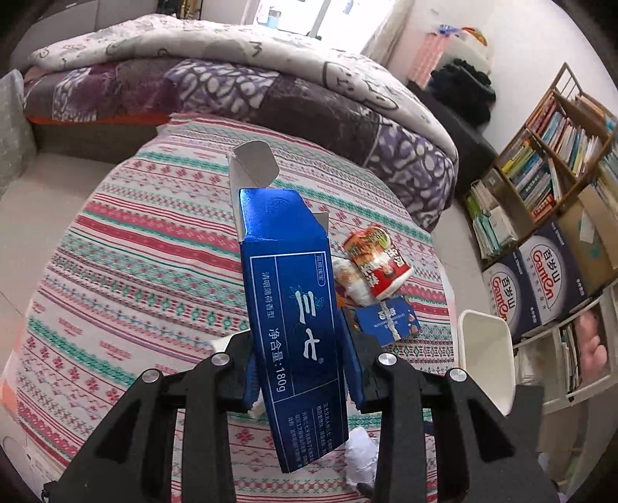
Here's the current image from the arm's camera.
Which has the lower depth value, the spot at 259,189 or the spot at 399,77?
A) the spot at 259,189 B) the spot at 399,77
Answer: A)
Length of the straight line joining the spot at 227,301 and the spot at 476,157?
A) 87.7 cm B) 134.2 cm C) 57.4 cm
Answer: B)
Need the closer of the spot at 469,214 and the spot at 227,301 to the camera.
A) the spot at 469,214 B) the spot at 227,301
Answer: B)
